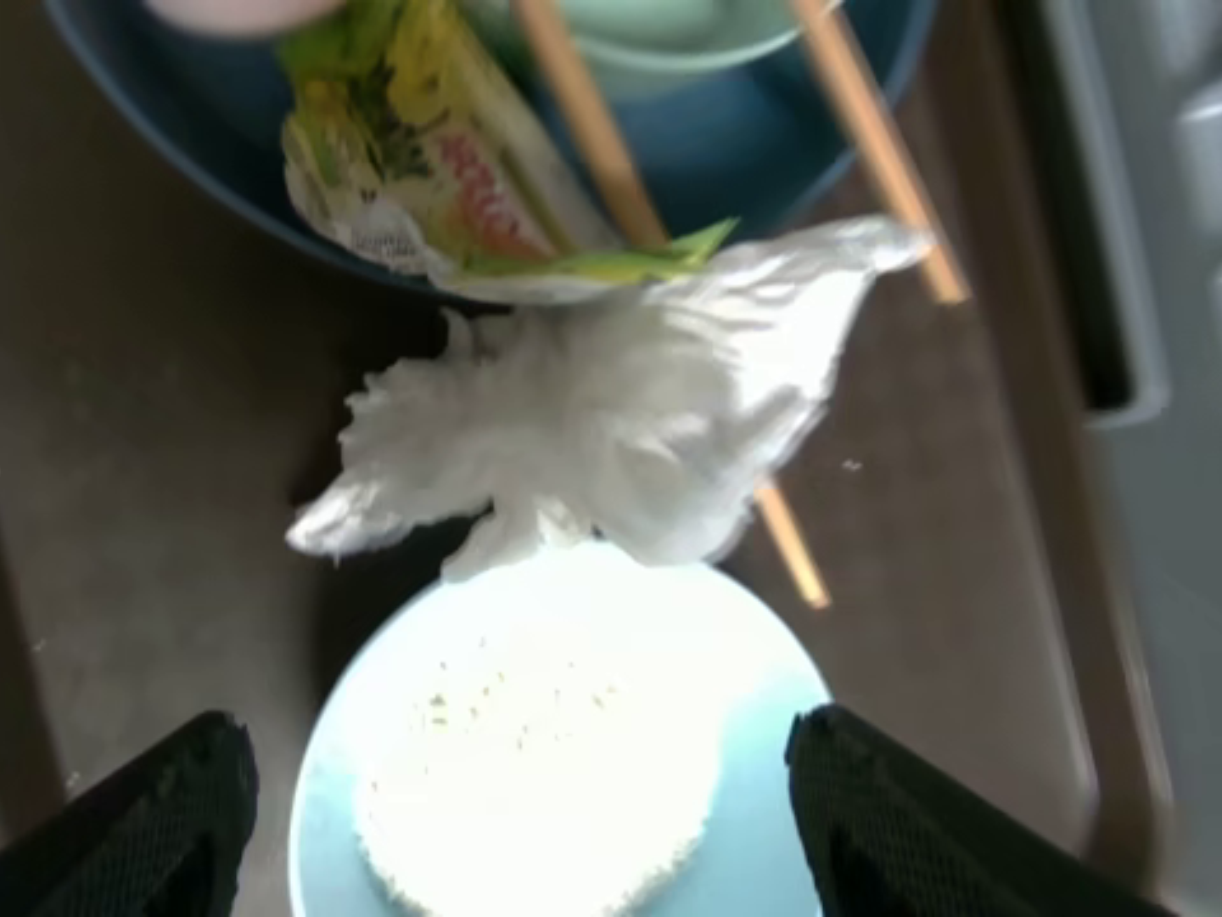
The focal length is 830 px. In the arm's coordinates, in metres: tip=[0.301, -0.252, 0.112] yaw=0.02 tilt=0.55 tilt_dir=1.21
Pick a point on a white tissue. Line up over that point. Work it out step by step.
White tissue: at (602, 419)
Going straight down, the gripper lands at: (418, 627)
Gap right in the picture ≈ 0.030 m
Gap up in the picture ≈ 0.044 m
Picture right, in the arm's axes = (cos(yaw), sin(yaw)) = (cos(0.02), sin(0.02)) = (1.000, 0.020)
Picture up, in the arm's axes = (-sin(yaw), cos(yaw)) = (-0.020, 1.000)
Move = gap right × picture right + gap up × picture up = 0.030 × (1.000, 0.020) + 0.044 × (-0.020, 1.000) = (0.029, 0.045) m
Target = tip + move = (0.301, -0.252) + (0.029, 0.045) = (0.330, -0.207) m
Length of the move = √(0.029² + 0.045²) = 0.054 m
Lined up before moving (within 0.02 m)? 0.054 ≥ 0.02, so no
